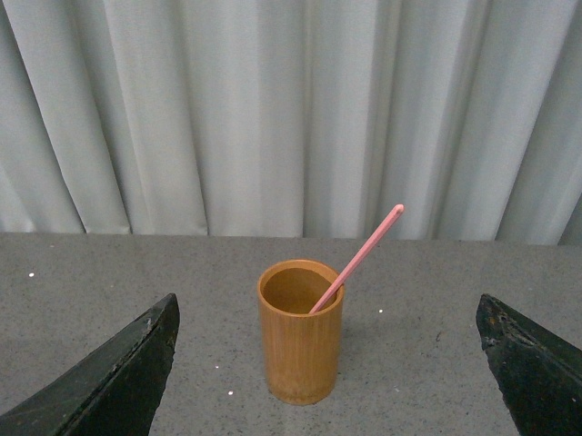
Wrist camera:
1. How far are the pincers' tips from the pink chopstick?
Around 8.5 inches.
